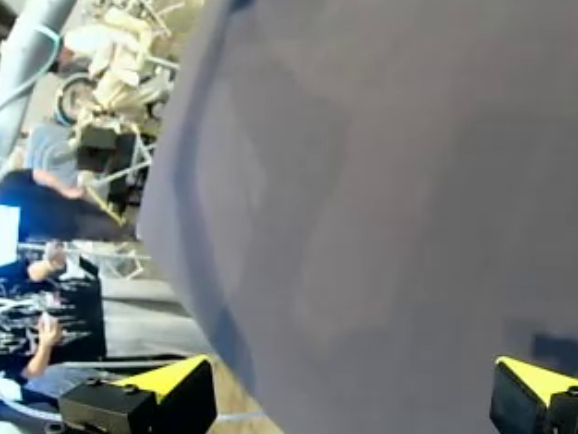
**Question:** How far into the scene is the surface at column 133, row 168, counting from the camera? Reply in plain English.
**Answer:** Approximately 274.4 cm.

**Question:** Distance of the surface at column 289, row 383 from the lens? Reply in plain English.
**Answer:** Somewhere near 44.3 cm.

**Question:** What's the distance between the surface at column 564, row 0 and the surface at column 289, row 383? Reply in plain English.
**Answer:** My estimate is 49.7 cm.

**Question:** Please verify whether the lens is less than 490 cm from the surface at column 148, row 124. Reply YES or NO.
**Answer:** YES

